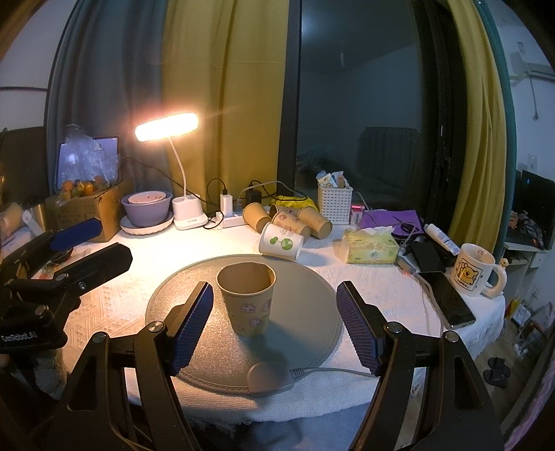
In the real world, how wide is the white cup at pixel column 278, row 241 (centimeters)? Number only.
5.9
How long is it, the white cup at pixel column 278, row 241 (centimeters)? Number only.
8.7
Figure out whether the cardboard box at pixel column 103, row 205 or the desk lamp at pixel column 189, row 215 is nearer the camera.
cardboard box
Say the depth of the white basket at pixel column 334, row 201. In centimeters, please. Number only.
62.2
